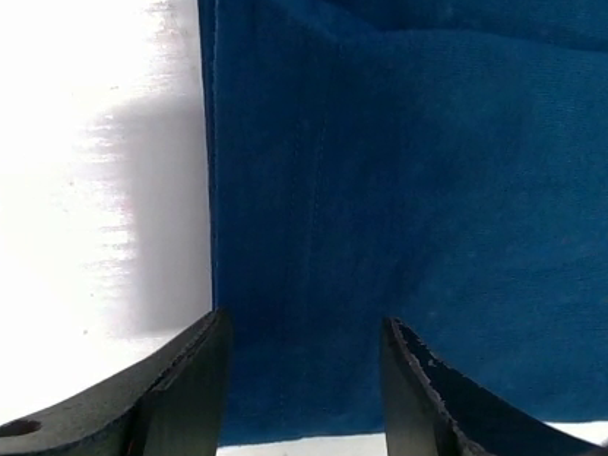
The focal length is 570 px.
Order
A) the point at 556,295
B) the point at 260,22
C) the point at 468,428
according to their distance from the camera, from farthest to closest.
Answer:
1. the point at 556,295
2. the point at 260,22
3. the point at 468,428

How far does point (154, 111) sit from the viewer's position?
13.9 cm

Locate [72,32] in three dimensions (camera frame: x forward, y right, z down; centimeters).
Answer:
(13.1, -5.1, -4.3)

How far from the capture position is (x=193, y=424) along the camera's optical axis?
108mm

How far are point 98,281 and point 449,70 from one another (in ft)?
0.339

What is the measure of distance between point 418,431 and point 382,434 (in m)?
0.111

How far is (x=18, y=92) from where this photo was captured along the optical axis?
0.439 feet

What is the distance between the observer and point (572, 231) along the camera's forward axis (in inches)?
6.32

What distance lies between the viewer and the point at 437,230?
6.15 inches

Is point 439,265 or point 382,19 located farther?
point 439,265

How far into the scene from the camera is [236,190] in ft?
0.469

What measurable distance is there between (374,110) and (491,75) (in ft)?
0.092

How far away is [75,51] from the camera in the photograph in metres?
0.132

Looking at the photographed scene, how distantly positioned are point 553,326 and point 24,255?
0.152m

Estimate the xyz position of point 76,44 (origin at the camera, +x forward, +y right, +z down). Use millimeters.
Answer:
(132, -51, -41)

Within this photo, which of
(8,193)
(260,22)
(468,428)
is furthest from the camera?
(8,193)

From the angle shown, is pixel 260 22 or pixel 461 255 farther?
pixel 461 255

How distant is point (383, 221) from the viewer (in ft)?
0.504

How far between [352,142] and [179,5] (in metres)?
0.050

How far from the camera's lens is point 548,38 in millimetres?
144

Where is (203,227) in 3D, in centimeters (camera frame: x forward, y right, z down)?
(15.2, -2.6, 0.0)

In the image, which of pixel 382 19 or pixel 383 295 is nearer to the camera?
pixel 382 19

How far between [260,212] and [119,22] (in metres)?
0.054
